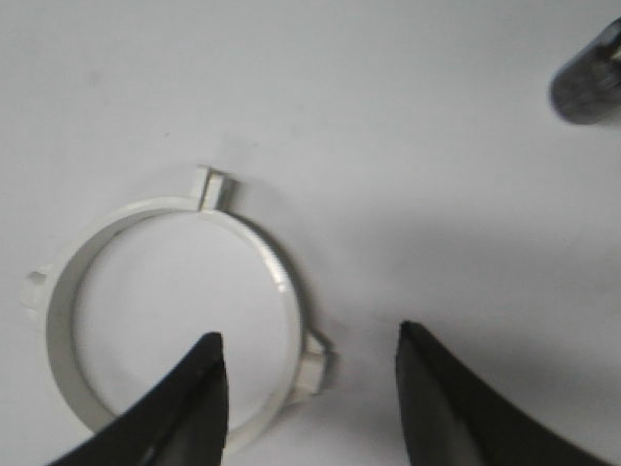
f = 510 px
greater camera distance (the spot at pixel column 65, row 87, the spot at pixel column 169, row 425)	The spot at pixel column 65, row 87.
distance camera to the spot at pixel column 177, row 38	10.0 in.
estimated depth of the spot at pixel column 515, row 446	2.7 in.
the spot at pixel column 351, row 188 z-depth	9.6 in.
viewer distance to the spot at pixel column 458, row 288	9.4 in.
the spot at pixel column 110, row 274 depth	9.9 in.
